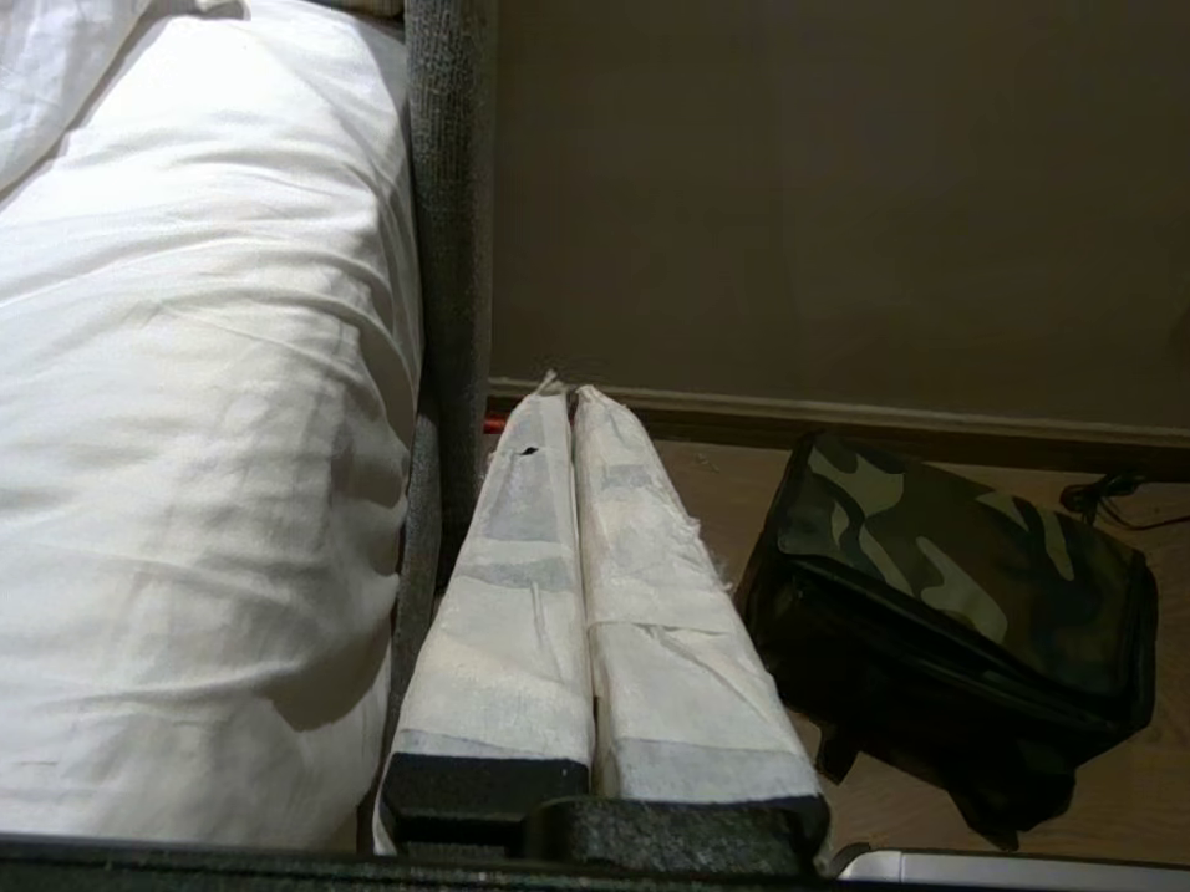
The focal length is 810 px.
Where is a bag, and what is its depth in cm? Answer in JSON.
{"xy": [950, 607], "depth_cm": 70.9}
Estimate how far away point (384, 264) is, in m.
0.451
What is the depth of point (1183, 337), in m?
0.888
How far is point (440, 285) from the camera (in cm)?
58.9
